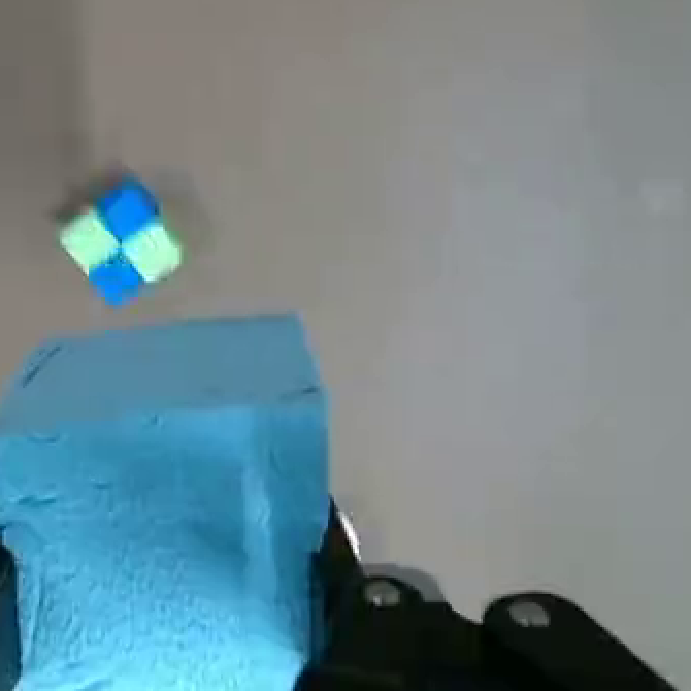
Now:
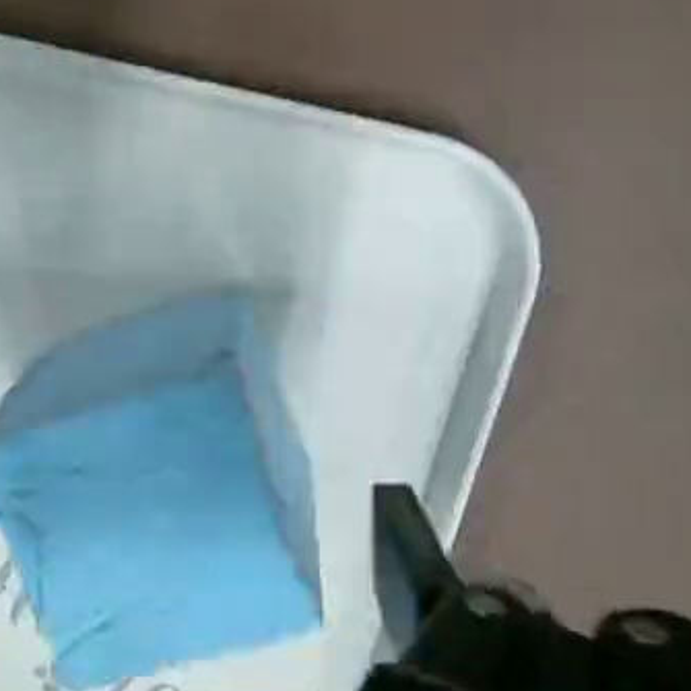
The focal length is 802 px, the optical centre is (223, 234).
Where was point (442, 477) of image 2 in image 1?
hidden
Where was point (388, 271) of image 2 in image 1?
hidden
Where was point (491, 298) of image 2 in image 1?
hidden
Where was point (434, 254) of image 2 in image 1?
hidden
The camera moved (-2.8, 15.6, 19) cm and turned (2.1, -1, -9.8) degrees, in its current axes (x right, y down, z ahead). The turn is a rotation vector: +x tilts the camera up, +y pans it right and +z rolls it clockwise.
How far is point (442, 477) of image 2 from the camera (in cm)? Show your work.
Match in image 1: hidden, so can't triangulate
Depth by eye ≈ 20.7 cm
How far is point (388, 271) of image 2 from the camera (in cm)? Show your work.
Match in image 1: hidden, so can't triangulate
Depth by eye ≈ 19.8 cm
